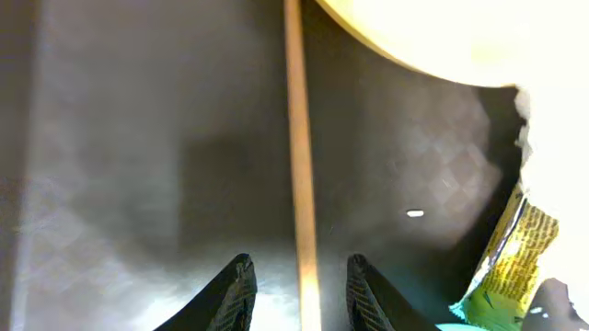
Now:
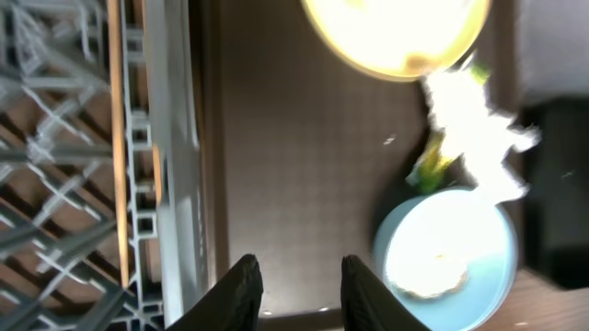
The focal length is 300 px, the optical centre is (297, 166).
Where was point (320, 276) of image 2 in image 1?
out of view
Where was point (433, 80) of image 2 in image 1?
[543, 95]
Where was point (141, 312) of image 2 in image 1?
out of view
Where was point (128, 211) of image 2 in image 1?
out of view
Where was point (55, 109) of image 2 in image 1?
out of view
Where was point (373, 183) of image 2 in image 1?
hidden
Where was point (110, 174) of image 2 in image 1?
out of view
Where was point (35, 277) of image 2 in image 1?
out of view
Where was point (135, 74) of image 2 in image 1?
out of view
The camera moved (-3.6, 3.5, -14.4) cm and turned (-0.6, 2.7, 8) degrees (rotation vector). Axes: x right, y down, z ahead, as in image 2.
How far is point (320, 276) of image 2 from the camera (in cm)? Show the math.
Match in image 1: out of view, so can't triangulate
Depth ~ 26.4 cm
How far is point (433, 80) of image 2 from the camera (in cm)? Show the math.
Match in image 1: (543, 95)
Lens distortion: small
Without the rotation = (543, 95) rotated by (0.6, -2.7, -8) degrees = (509, 63)
Disparity in x = 509 - 433 = 76 px
Pixels from centre = 509 - 297 = 212 px
Depth = (focal length * move right - pixels from centre * move ahead) / disparity = (300 * (-3.6) - 212 * (-14.4)) / 76 = (-1080 - (-3052.8)) / 76 = 1972.8 / 76 = 26.0 cm
